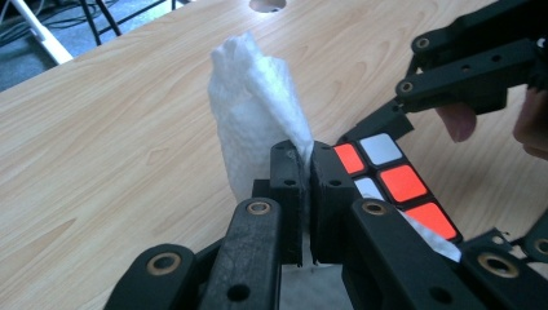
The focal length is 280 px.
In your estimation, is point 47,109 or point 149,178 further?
point 47,109

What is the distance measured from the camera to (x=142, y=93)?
282mm

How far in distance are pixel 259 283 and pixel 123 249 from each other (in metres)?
0.181

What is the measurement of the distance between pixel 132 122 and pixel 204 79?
0.271 feet

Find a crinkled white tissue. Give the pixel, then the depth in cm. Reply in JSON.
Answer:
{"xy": [255, 122], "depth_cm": 10.1}

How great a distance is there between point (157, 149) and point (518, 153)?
0.302 meters

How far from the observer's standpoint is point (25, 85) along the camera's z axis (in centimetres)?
29.6

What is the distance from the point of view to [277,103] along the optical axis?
9.3 cm

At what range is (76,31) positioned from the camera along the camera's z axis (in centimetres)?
141.3

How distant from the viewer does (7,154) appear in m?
0.244

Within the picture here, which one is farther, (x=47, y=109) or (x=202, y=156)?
(x=47, y=109)

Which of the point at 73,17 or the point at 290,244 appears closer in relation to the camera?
the point at 290,244

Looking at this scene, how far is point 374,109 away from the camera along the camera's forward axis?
0.260 metres

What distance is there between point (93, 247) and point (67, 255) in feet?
0.056

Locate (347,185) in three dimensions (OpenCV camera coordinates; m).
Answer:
(0.019, 0.008, 0.075)

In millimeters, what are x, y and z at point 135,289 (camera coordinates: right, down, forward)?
(-24, 24, 49)

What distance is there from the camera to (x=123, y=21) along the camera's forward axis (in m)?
1.354

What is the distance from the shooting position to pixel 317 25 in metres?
0.342
